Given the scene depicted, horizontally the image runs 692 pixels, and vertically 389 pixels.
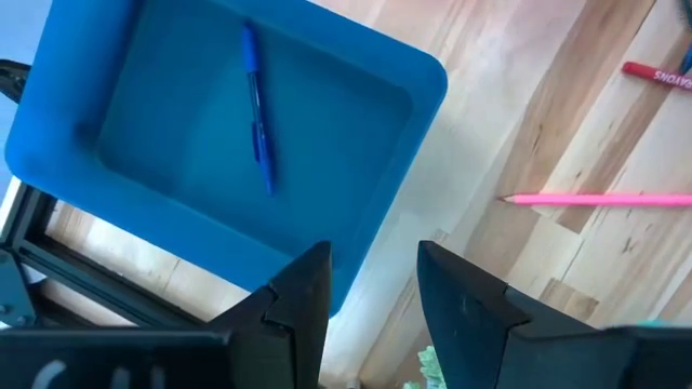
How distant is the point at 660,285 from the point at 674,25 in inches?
7.84

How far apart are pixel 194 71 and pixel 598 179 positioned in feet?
1.104

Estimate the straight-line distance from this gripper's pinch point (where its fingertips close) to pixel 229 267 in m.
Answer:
0.173

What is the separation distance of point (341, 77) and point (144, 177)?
0.621ft

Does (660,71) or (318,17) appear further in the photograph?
(660,71)

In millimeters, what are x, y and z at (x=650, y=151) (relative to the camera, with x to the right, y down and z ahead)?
(233, -35, 267)

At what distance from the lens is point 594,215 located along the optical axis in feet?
0.905

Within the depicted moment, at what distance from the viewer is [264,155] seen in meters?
0.282

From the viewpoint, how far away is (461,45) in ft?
0.887

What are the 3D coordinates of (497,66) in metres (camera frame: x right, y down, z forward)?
(0.116, -0.102, 0.270)

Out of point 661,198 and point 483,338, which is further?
point 661,198

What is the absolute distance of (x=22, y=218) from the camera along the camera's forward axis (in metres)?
0.302

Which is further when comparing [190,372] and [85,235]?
[85,235]

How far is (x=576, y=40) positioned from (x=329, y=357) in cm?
32.6

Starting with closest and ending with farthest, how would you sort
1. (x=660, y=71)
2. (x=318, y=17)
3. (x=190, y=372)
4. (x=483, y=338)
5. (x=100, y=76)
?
(x=190, y=372) < (x=483, y=338) < (x=318, y=17) < (x=660, y=71) < (x=100, y=76)

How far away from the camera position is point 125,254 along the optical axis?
31.3 cm

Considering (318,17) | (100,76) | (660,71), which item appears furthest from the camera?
(100,76)

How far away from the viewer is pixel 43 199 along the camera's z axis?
0.304 metres

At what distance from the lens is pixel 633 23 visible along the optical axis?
0.259 m

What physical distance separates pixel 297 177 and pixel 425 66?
0.433ft

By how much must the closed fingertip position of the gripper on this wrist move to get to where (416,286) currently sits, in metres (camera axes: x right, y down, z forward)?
(0.047, 0.056, 0.185)

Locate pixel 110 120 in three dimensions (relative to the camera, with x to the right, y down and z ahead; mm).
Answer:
(-204, -66, 298)

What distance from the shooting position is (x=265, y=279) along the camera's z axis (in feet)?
0.849

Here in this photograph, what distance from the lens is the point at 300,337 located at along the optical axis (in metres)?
0.065

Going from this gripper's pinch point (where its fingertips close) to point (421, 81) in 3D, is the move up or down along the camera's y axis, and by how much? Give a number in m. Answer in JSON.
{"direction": "up", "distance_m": 0.102}

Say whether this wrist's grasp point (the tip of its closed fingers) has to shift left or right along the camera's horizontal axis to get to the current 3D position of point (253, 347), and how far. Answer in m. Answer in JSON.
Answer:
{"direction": "left", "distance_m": 0.021}

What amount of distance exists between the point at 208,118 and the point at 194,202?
7.3 cm
